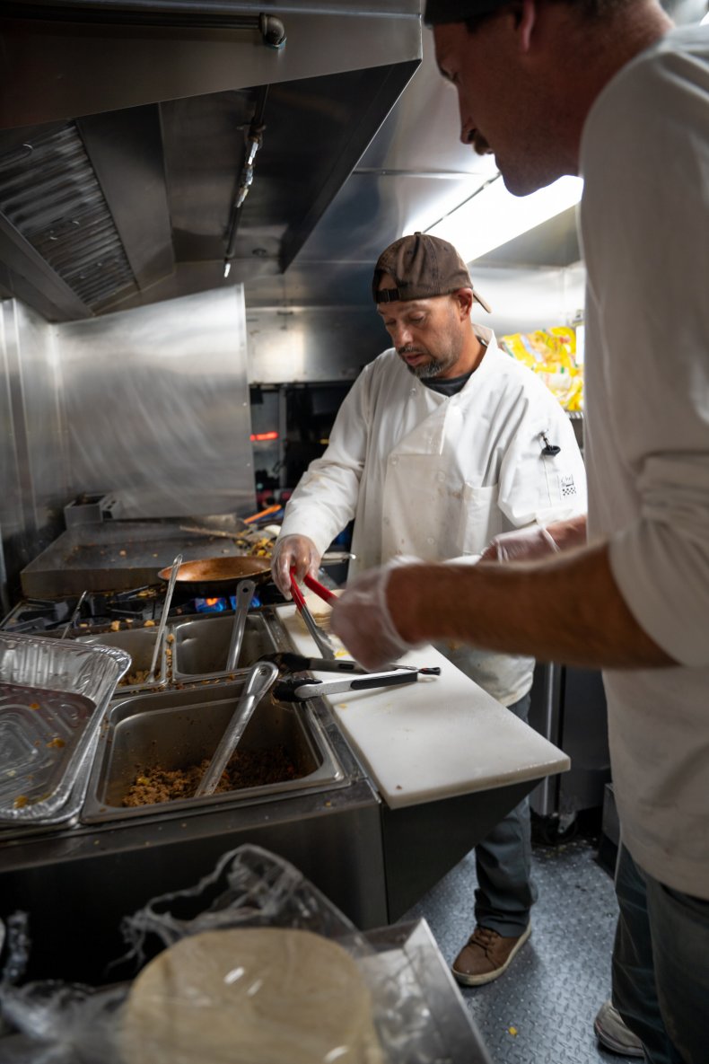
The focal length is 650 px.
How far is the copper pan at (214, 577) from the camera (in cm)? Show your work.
Endpoints: (159, 579), (270, 567)
Physical size ~ 35.9 cm
Size in pixels = sqrt((270 - 159)**2 + (579 - 567)**2) = 112 px
Depth = focal length * physical size / size in pixels = 650 * 35.9 / 112 = 208.3 cm
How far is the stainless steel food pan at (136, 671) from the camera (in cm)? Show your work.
Endpoints: (79, 641), (167, 629)
Physical size ~ 21.8 cm
Size in pixels = sqrt((167 - 79)**2 + (641 - 629)**2) = 89 px
Depth = focal length * physical size / size in pixels = 650 * 21.8 / 89 = 159.2 cm
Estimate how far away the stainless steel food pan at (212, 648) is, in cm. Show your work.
Endpoints: (171, 658), (276, 642)
Physical size ~ 27.0 cm
Size in pixels = sqrt((276 - 171)**2 + (658 - 642)**2) = 106 px
Depth = focal length * physical size / size in pixels = 650 * 27.0 / 106 = 165.6 cm
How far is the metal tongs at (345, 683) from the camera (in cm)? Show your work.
Endpoints: (271, 692), (417, 681)
Physical size ~ 26.6 cm
Size in pixels = sqrt((417 - 271)**2 + (692 - 681)**2) = 146 px
Depth = focal length * physical size / size in pixels = 650 * 26.6 / 146 = 118.4 cm
